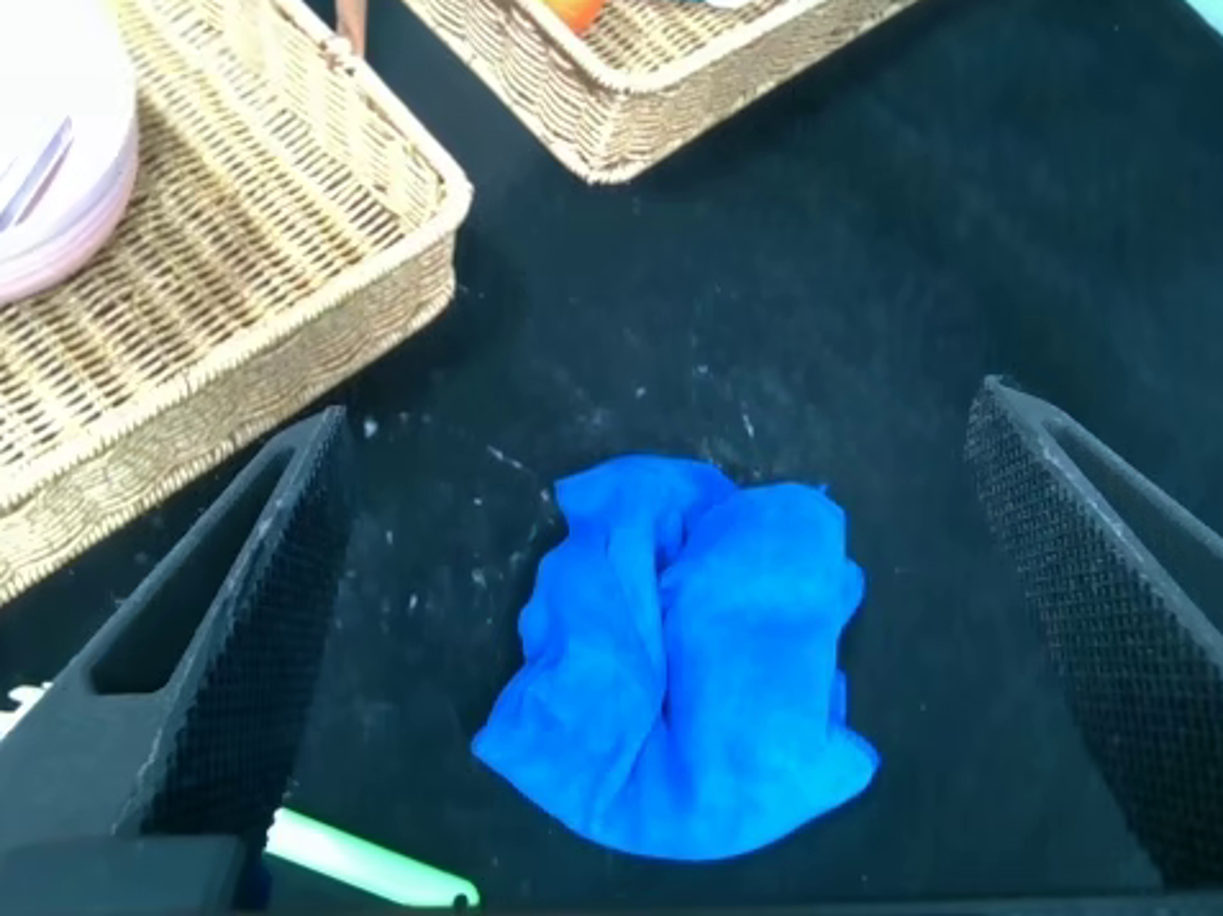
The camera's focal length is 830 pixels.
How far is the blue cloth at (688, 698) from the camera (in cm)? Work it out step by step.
True span ≈ 14.3 cm
Endpoints: (654, 855), (735, 486)
Span in pixels = √((735 - 654)² + (855 - 486)²) = 378 px
Distance from the camera = focal length × true span / span in pixels = 830 × 14.3 / 378 = 31.4 cm
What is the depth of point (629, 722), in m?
0.292
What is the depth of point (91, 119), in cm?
33.0
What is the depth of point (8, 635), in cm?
29.7
